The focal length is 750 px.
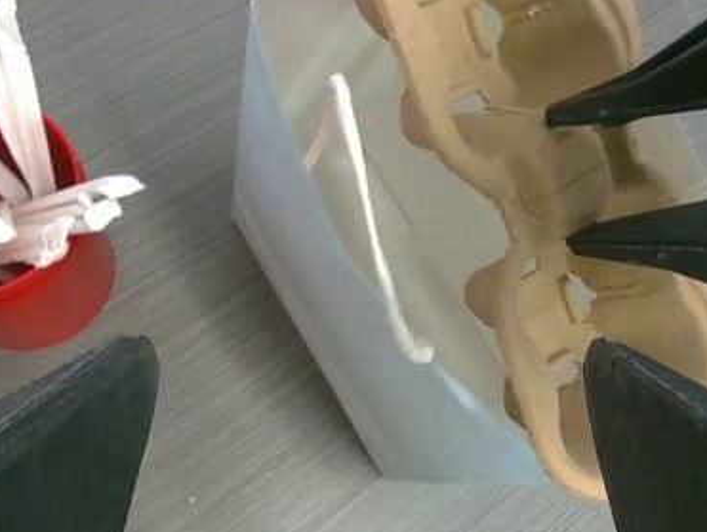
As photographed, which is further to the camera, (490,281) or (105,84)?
(105,84)

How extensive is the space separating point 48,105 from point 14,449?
0.477 metres

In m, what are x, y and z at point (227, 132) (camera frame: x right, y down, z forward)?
(-0.090, -0.096, 0.540)

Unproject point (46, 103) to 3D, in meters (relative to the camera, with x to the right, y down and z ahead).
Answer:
(-0.210, -0.111, 0.520)

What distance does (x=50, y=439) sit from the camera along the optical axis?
10.2 centimetres

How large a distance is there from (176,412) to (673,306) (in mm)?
335

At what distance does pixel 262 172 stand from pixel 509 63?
133mm

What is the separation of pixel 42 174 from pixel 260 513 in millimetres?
245

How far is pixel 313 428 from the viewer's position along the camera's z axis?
0.498 metres

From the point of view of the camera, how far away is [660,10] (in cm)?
64.8

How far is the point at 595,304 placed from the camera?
25.5 cm

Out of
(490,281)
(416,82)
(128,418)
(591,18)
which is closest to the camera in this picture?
(128,418)

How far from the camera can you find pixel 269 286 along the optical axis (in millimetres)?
517

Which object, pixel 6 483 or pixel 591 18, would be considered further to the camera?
pixel 591 18

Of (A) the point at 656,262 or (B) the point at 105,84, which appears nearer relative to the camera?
(A) the point at 656,262

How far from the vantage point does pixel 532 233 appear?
0.765 feet

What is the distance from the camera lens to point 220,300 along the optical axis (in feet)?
1.667

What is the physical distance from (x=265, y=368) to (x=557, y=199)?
1.010 feet

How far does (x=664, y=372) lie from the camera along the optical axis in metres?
0.117

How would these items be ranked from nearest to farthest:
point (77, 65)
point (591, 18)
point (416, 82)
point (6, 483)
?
point (6, 483)
point (416, 82)
point (591, 18)
point (77, 65)

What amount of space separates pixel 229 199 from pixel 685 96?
381mm

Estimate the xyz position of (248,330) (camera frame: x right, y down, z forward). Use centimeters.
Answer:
(-7.0, 4.3, 50.7)

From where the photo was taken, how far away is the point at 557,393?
25.8cm
